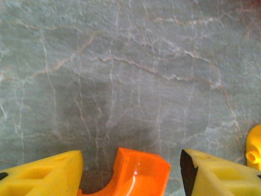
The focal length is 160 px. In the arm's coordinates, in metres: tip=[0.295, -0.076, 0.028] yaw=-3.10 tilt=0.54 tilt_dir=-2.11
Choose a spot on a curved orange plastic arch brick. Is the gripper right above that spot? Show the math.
Curved orange plastic arch brick: at (140, 175)
Where the gripper would land: (128, 155)
Error right in the picture: about 0.008 m
Error up in the picture: about -0.014 m
Picture right, in the arm's axes = (cos(yaw), sin(yaw)) = (cos(-3.10), sin(-3.10)) = (-0.999, -0.042)
Picture up, in the arm's axes = (-sin(yaw), cos(yaw)) = (0.042, -0.999)
Move = error right * picture right + error up * picture up = 0.008 * (-0.999, -0.042) + (-0.014) * (0.042, -0.999) = (-0.009, 0.014) m
New position = tip + move = (0.295, -0.076) + (-0.009, 0.014) = (0.286, -0.062) m
Length of the move = sqrt((-0.009)^2 + 0.014^2) = 0.017 m
Lined up (within 0.02 m)? 0.017 < 0.02, so yes
